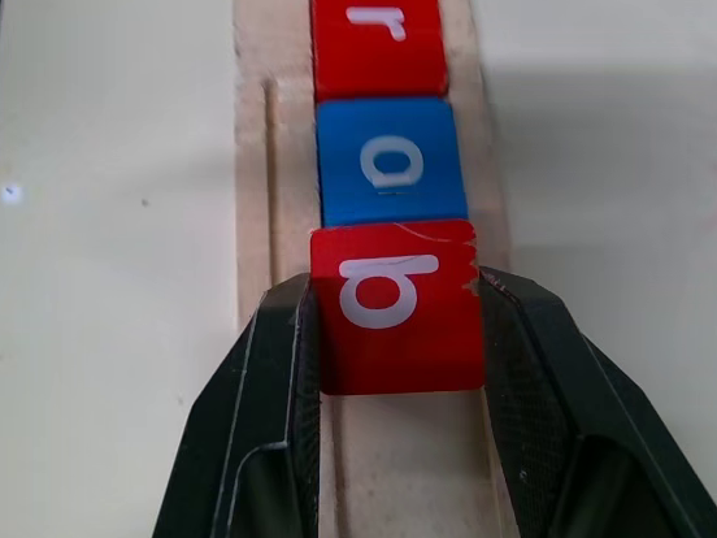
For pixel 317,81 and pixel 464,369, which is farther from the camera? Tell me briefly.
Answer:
Pixel 317,81 lies farther out.
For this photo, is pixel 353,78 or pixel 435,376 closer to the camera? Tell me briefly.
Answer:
That's pixel 435,376.
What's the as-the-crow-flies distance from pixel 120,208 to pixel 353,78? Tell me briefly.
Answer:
Estimated: 6.4 centimetres.
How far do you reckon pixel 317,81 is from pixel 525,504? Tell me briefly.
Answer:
The distance is about 9.7 centimetres.
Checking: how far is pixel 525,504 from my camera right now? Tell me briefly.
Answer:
7.4 centimetres.
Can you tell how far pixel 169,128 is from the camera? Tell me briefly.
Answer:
Maybe 12.6 centimetres.
